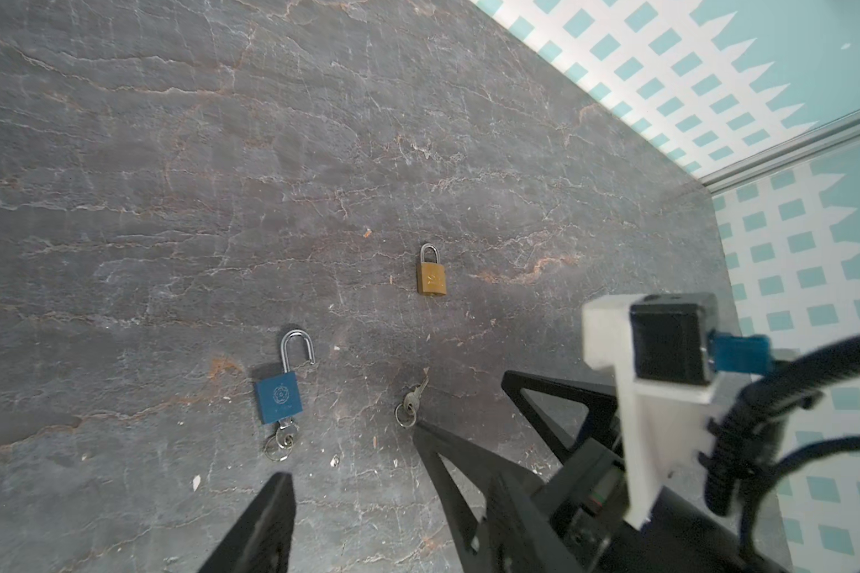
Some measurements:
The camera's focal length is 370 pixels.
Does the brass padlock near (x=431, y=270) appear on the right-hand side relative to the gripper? Yep
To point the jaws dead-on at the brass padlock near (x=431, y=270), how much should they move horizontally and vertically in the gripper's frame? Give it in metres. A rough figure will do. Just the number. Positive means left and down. (-0.04, 0.04)
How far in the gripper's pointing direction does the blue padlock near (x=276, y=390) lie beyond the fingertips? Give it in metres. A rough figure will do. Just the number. 0.11
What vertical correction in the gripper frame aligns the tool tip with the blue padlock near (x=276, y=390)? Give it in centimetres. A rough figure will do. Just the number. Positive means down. 7
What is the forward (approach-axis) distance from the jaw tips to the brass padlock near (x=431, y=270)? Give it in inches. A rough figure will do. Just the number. 9
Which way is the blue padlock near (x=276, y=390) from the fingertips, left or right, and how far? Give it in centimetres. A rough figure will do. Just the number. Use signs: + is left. 7
